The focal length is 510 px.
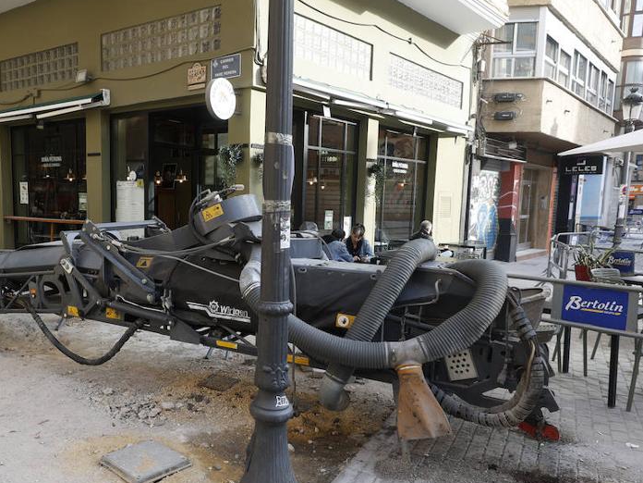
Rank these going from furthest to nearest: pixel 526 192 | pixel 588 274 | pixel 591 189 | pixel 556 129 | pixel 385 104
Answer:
pixel 591 189
pixel 526 192
pixel 556 129
pixel 385 104
pixel 588 274

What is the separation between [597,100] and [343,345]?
20.7 m

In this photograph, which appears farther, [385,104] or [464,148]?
[464,148]

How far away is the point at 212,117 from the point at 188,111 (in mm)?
496

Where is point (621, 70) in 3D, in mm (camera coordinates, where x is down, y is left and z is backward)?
(-7996, -13551, -26895)

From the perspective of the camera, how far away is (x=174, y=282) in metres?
4.24

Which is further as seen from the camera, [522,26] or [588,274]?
[522,26]

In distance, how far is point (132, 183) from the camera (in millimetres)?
8467

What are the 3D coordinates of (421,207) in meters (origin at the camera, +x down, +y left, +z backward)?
(-0.83, -2.30, -13.16)

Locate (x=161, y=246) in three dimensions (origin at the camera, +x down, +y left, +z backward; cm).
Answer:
(5, 144, -435)

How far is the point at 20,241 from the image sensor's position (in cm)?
1039

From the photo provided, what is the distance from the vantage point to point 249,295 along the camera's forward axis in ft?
10.9

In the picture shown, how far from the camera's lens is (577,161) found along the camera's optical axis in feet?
65.5

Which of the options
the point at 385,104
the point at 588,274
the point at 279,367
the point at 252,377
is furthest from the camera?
the point at 385,104

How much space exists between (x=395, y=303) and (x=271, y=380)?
3.94 feet

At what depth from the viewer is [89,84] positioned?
858 centimetres

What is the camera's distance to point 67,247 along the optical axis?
180 inches

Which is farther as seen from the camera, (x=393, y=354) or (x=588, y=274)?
(x=588, y=274)

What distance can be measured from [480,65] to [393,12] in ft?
15.1

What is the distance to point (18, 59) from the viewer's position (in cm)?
958

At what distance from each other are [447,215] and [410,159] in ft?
6.78

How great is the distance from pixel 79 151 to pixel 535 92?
11799mm

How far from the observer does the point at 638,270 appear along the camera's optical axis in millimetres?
15233
